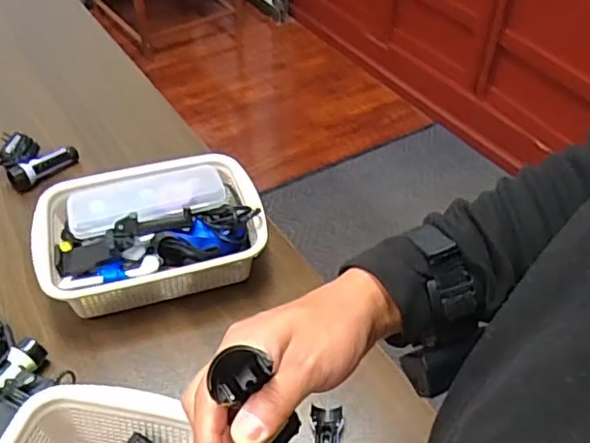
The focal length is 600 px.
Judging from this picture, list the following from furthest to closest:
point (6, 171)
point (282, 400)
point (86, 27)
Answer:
point (86, 27) → point (6, 171) → point (282, 400)

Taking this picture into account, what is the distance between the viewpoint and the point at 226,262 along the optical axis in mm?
670

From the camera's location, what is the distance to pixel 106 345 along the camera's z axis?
0.677 metres

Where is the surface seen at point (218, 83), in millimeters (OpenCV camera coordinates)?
(-293, -524, 2283)

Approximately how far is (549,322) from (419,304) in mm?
101

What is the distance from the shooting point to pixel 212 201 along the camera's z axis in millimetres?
760

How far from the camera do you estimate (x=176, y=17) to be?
253.9cm

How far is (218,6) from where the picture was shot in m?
2.680

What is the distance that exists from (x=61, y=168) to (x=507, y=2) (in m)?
1.249

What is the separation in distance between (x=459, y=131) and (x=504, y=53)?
1.127 ft

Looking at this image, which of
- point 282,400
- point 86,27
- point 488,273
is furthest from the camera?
point 86,27

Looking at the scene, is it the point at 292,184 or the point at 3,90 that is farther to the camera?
the point at 292,184

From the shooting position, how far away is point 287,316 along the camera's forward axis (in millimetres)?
340

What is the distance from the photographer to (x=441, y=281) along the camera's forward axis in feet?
1.213

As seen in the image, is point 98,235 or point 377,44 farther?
point 377,44

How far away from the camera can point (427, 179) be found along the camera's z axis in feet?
6.364

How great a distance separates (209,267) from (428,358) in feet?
1.103

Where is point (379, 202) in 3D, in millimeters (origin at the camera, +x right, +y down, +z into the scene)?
(265, -59, 1882)

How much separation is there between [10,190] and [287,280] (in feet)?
1.411

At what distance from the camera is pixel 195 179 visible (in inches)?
30.27

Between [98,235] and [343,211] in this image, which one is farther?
[343,211]

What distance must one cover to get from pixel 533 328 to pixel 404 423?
353 millimetres

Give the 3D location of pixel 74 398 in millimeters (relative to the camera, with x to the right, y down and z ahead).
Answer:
(-203, 163, 555)
